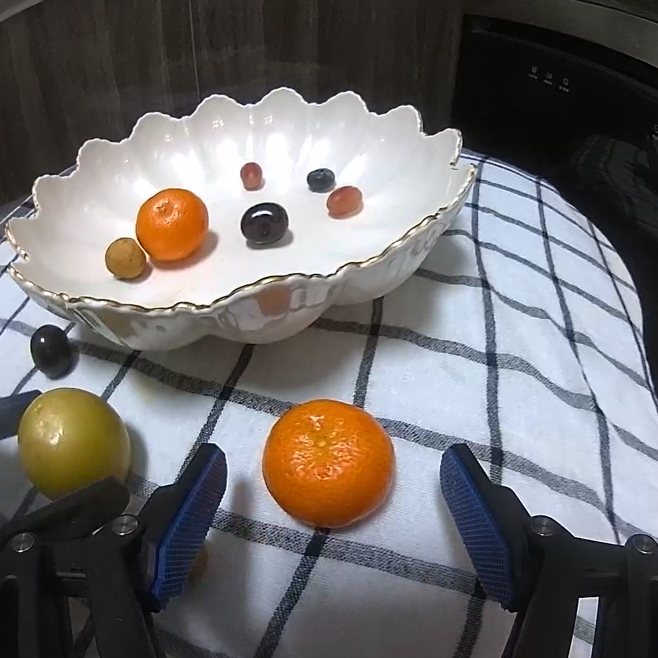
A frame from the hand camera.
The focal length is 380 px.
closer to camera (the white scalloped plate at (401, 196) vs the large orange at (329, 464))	the large orange
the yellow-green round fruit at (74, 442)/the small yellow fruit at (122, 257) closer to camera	the yellow-green round fruit
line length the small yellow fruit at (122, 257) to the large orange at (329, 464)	7 inches
